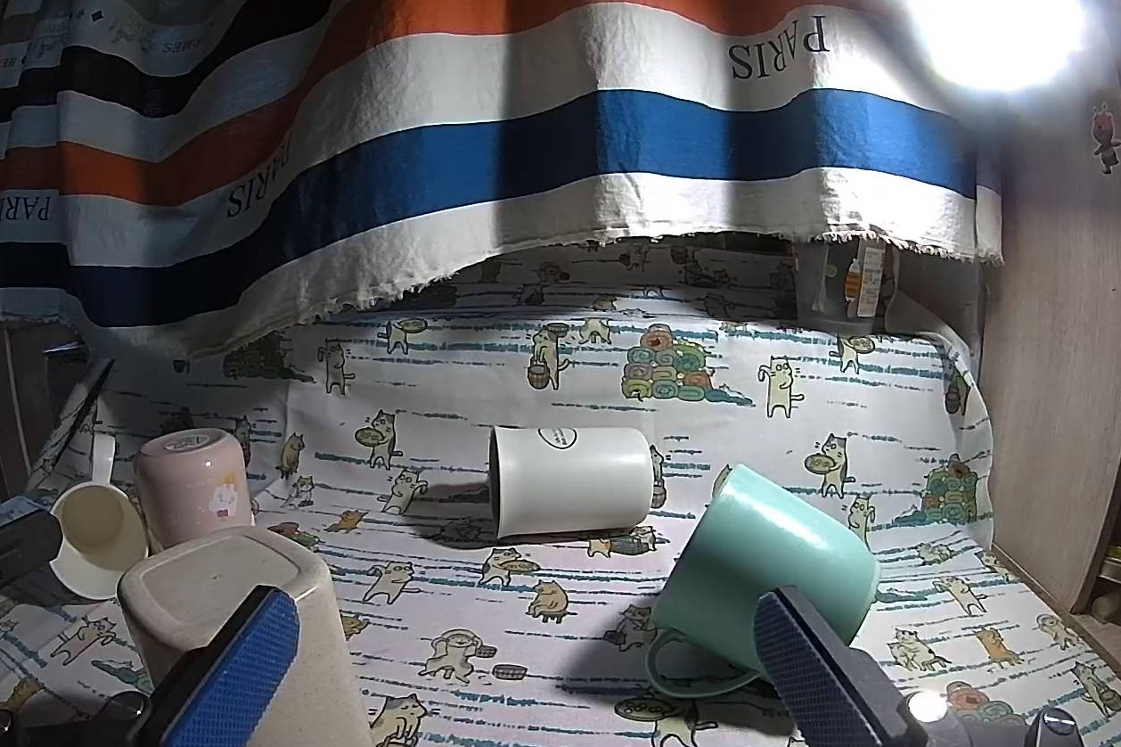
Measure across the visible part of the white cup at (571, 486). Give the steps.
Actual size ≈ 7.3 cm
Edge pixels: (568, 428), (574, 531)
Apparent size = √((574 - 568)² + (531 - 428)²) = 103 px
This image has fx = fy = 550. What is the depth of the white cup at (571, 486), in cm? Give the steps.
Depth = focal length · actual size / apparent size = 550 · 7.3 / 103 = 39.0 cm
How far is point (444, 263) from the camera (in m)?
0.37
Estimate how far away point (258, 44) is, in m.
0.38
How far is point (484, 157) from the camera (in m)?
0.38
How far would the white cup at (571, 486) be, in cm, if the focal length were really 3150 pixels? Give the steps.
Depth = focal length · actual size / apparent size = 3150 · 7.3 / 103 = 223.3 cm
